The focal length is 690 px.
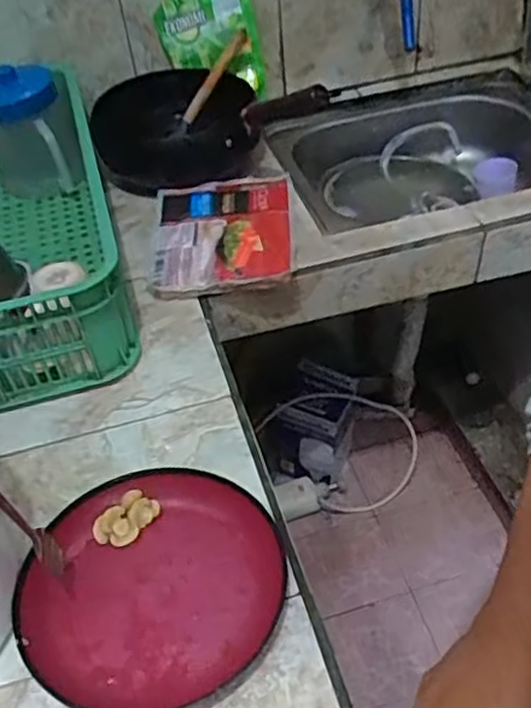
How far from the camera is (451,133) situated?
1.327m

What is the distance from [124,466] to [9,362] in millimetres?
167

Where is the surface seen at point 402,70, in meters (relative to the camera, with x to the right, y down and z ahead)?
(0.257, -0.528, 1.337)

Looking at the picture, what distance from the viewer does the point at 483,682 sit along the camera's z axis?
0.378 m

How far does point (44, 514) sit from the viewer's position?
664 mm

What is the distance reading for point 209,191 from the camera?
103.2cm

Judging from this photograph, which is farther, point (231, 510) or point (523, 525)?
point (231, 510)

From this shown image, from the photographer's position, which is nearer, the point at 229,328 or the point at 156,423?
the point at 156,423

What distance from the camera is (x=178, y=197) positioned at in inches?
40.33

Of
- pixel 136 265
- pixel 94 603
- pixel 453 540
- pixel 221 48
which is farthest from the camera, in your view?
pixel 453 540

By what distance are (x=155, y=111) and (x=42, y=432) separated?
2.014 ft

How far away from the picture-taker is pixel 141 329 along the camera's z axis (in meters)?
0.841

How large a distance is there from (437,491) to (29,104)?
1.163 m

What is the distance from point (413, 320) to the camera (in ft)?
4.592

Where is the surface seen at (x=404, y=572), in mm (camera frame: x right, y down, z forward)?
(301, 472, 1451)

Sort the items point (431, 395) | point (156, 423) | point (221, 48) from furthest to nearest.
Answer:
point (431, 395) → point (221, 48) → point (156, 423)

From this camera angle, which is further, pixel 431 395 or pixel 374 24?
pixel 431 395

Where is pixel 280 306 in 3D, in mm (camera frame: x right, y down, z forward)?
(21, -63, 952)

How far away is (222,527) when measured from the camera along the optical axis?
0.626 metres

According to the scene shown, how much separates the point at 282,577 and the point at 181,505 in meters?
0.123

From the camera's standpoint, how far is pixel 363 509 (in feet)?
5.143

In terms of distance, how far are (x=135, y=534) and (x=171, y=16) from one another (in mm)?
863

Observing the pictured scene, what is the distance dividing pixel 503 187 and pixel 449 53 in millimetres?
348
